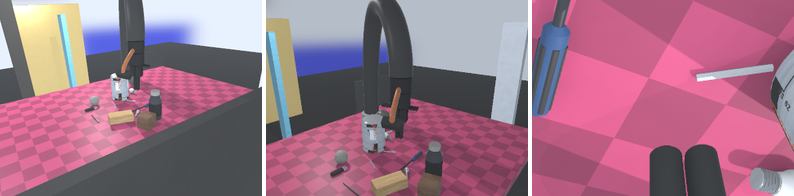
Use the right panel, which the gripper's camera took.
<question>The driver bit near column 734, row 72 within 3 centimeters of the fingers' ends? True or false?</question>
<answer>false</answer>
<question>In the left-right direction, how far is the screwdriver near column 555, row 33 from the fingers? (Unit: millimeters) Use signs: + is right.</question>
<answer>-51</answer>
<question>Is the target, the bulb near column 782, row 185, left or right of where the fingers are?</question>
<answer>right</answer>
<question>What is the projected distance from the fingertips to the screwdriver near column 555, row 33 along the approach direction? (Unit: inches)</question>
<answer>1.9</answer>
